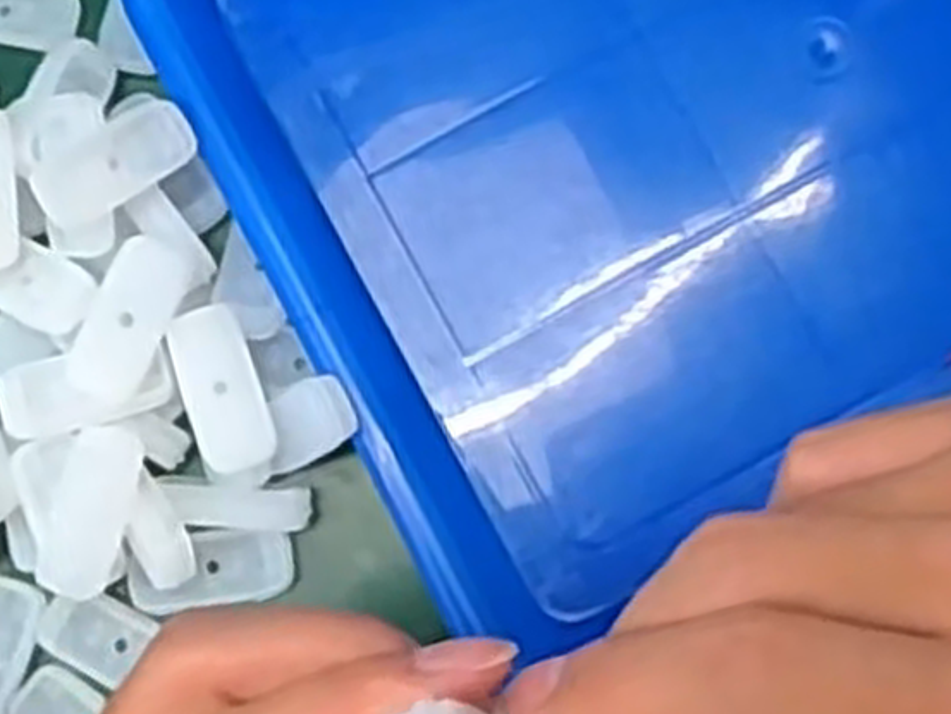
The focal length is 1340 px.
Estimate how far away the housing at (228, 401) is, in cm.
33.6
